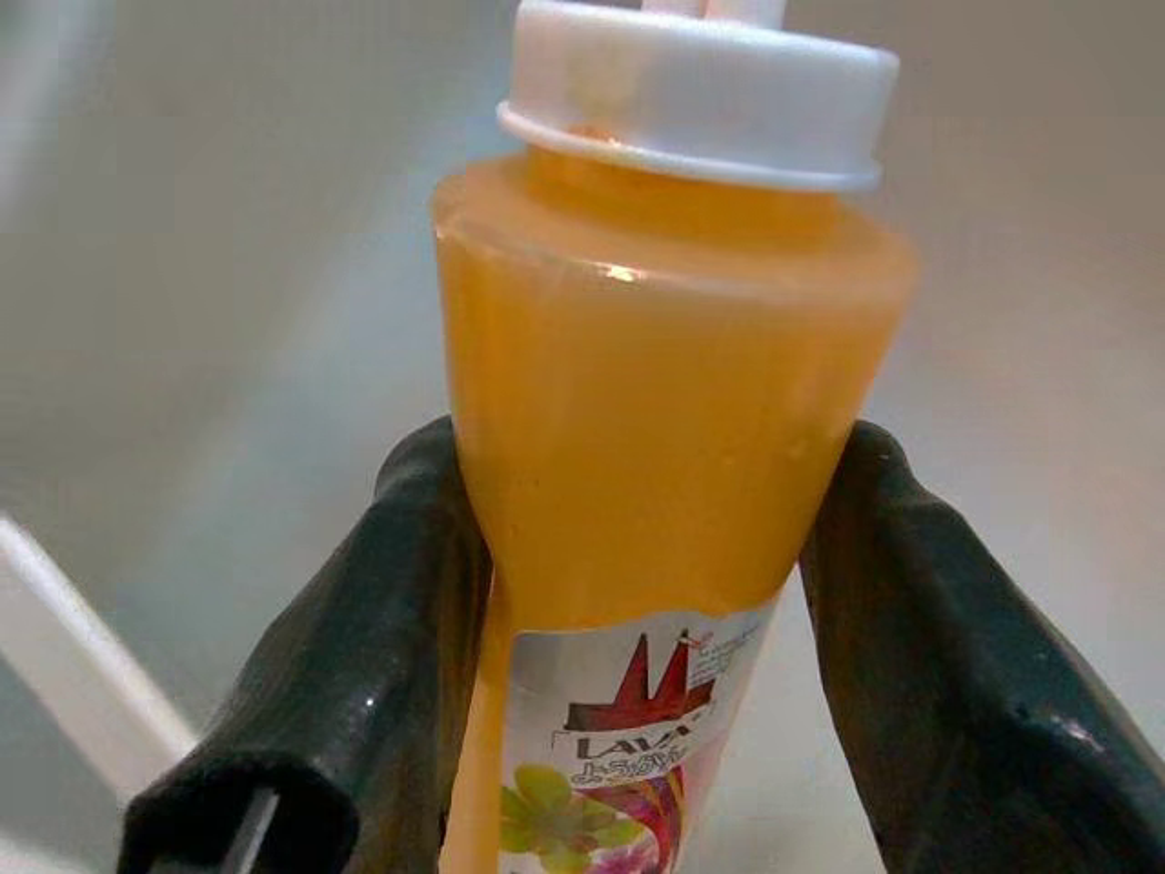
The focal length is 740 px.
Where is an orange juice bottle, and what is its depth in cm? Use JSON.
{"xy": [674, 310], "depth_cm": 5.8}
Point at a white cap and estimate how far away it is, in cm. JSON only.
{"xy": [698, 90], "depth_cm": 5.6}
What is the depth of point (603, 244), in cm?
5.9
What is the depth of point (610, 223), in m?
0.060
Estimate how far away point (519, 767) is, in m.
0.091
